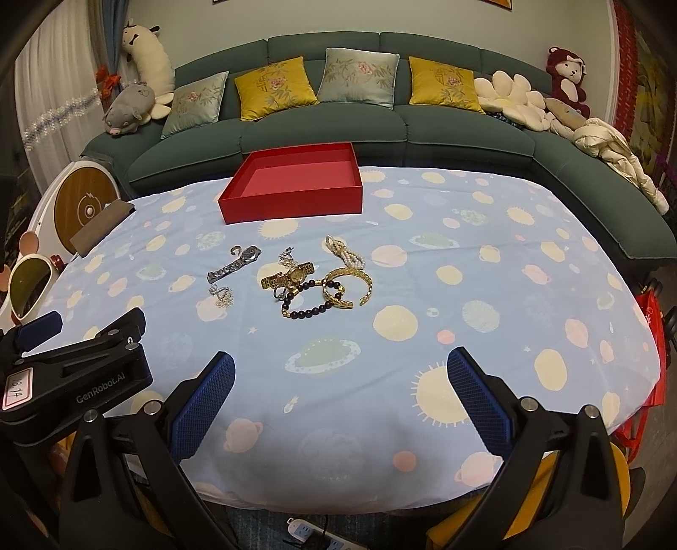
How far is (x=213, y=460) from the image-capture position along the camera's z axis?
170 mm

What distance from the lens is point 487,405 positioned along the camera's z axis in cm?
6.9

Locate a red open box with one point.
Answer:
(296, 188)

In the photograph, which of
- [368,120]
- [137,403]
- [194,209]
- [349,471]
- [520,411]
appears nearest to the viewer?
[520,411]

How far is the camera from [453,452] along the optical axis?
6.67 inches

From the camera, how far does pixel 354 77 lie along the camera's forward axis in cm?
108.7

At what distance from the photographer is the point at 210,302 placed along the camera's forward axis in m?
0.30

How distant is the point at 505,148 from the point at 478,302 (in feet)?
3.51

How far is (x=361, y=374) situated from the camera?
232mm

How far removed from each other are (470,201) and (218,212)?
0.49 meters

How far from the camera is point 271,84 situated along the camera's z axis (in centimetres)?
109.5

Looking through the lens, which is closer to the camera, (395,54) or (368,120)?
(368,120)

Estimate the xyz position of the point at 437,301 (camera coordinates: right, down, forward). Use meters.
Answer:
(0.114, 0.031, 0.287)

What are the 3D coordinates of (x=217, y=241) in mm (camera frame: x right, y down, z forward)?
(-198, -54, 393)

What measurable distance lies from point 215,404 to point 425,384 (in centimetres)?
19.3

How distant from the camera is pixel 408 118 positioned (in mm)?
974

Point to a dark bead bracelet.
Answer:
(307, 303)

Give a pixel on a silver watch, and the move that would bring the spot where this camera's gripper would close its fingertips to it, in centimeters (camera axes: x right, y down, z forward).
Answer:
(235, 265), offset (-14.7, -5.0, 21.9)

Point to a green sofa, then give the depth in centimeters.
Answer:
(381, 127), 94.1 centimeters

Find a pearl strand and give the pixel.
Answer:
[345,252]

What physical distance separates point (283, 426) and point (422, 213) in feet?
1.22

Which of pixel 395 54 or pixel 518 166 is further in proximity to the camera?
pixel 395 54

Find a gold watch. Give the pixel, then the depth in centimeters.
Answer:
(290, 275), 31.9 centimeters
